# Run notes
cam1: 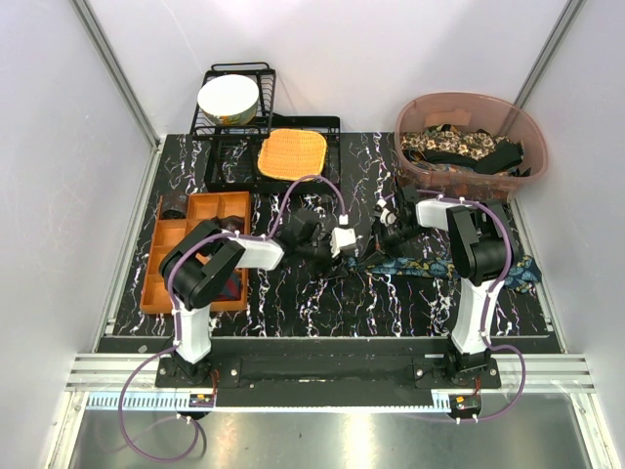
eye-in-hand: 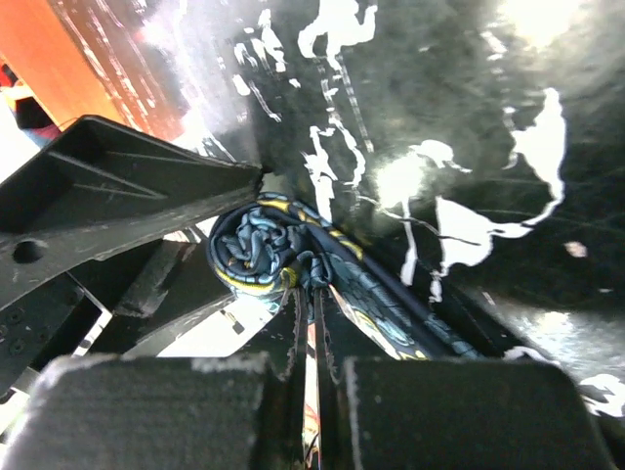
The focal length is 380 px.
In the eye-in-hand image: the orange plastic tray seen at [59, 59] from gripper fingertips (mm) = 302
